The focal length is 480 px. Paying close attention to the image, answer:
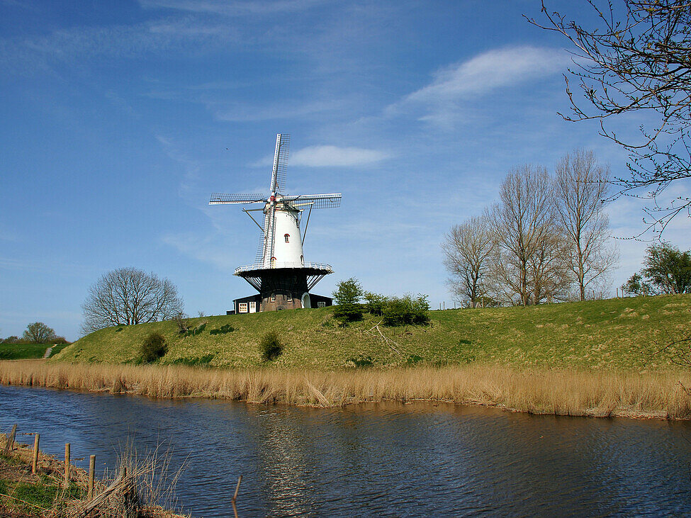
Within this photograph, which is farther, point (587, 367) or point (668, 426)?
point (587, 367)

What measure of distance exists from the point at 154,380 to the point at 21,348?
151ft

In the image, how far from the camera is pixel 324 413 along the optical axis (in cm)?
1776

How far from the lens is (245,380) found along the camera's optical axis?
21.7 m

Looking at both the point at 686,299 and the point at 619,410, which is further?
the point at 686,299

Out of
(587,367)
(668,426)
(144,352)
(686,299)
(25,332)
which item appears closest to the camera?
(668,426)

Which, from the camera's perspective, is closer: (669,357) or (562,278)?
(669,357)

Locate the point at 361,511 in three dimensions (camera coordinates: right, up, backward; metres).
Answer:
(0.28, -4.43, -8.38)

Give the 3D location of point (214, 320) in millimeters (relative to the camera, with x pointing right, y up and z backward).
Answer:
(-11276, -5308, -40651)

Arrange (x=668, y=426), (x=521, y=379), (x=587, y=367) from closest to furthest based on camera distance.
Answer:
(x=668, y=426), (x=521, y=379), (x=587, y=367)

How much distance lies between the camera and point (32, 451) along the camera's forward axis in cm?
1045

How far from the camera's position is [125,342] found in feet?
137

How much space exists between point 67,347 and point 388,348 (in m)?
35.2

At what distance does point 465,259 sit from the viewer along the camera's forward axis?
152ft

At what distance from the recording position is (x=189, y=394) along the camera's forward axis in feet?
77.4

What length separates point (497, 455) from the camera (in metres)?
11.5

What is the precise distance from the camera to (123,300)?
2288 inches

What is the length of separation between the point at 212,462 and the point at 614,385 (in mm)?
13172

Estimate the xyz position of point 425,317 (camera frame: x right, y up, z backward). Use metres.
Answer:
(5.48, -4.00, -32.91)

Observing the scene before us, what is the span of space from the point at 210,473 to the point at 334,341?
20.5 metres

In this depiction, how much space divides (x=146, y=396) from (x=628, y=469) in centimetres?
2133

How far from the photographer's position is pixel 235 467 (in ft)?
36.6

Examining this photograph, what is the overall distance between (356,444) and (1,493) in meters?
8.21
